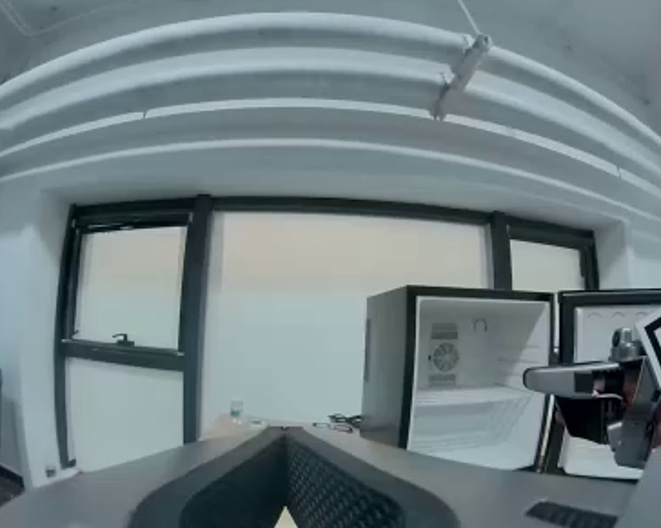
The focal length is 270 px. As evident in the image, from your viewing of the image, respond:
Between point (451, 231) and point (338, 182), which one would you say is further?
point (451, 231)

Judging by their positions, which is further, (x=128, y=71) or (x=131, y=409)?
(x=131, y=409)

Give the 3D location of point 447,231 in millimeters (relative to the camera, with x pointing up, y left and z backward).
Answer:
(188, -659, -1539)

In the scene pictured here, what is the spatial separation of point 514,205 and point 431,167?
1.990ft

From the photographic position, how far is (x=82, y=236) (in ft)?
4.12

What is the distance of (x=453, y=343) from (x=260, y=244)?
1018mm

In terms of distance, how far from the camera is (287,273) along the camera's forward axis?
1.39m

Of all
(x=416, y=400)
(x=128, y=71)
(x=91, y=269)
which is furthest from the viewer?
(x=91, y=269)

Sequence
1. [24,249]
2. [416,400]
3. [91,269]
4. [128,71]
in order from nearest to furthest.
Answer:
[416,400] → [128,71] → [24,249] → [91,269]

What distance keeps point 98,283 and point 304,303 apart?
120.5 cm

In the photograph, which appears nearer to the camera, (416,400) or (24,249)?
(416,400)

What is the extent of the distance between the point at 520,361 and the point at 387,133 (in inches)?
42.51

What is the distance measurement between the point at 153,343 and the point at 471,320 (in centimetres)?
144.9

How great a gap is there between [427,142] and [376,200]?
1.263 ft

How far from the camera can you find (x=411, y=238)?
4.927 ft

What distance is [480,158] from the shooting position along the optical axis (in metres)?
1.31

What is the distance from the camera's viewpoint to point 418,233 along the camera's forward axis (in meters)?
1.51

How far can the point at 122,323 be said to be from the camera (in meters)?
1.22

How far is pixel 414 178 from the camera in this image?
1251 millimetres

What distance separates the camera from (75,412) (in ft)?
3.44

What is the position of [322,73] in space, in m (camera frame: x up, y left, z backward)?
(0.680, 0.007, -0.897)

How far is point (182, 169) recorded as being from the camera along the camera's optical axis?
3.693 ft

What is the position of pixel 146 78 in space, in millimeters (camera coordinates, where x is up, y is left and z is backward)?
(733, 657, -804)
